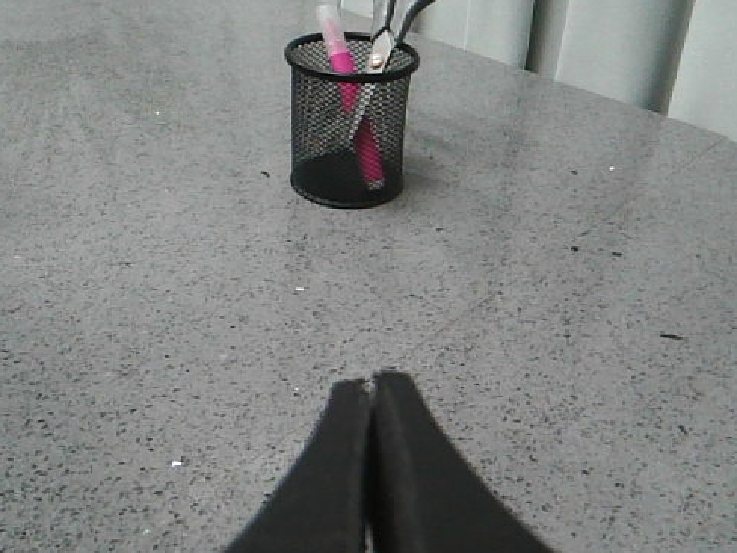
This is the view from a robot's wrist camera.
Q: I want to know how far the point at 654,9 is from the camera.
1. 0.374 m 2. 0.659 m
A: 2
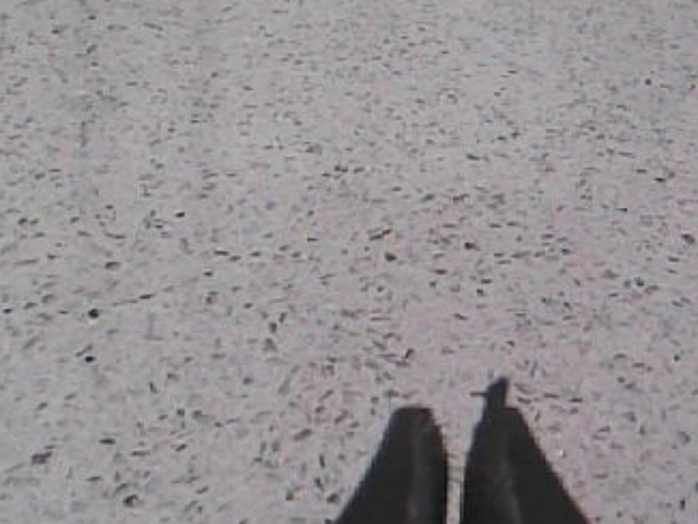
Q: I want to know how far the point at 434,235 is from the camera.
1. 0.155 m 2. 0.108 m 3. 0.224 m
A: 3
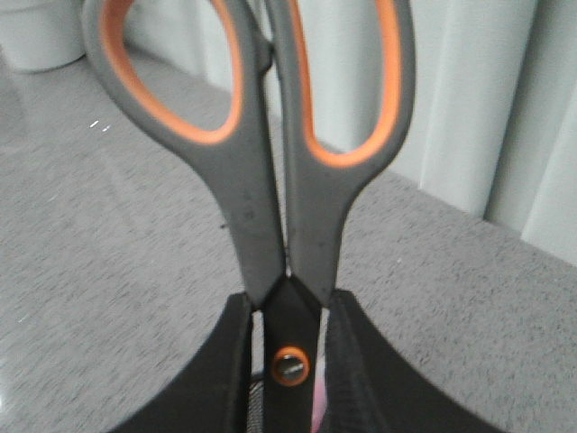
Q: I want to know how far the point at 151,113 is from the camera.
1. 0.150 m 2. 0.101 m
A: 2
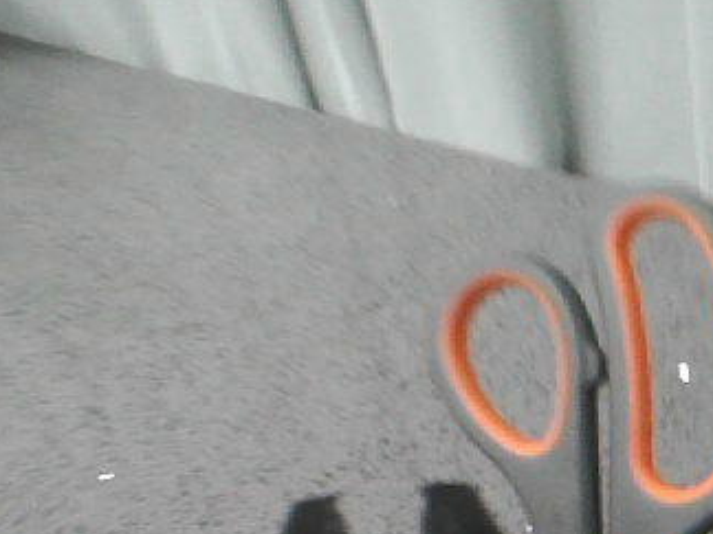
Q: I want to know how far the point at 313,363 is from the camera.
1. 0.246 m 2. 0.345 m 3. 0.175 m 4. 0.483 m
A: 4
